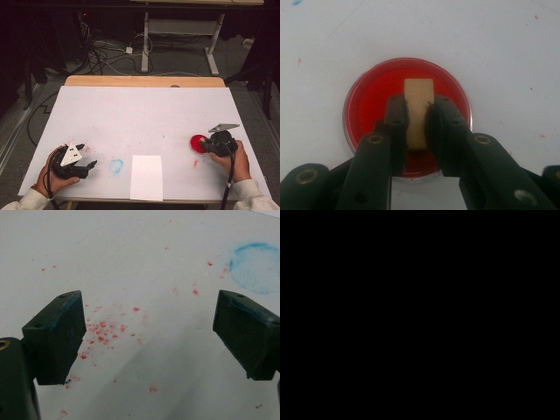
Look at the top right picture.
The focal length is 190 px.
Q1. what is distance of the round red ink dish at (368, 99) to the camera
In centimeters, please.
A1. Its depth is about 11.6 cm.

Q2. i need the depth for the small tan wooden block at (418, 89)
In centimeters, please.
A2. It's about 9.5 cm away.

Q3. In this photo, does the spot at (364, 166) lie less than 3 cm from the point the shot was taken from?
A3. no

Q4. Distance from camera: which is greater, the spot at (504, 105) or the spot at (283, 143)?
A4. The farther one is the spot at (504, 105).

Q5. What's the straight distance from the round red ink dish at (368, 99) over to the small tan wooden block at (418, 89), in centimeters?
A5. My estimate is 3.8 cm.

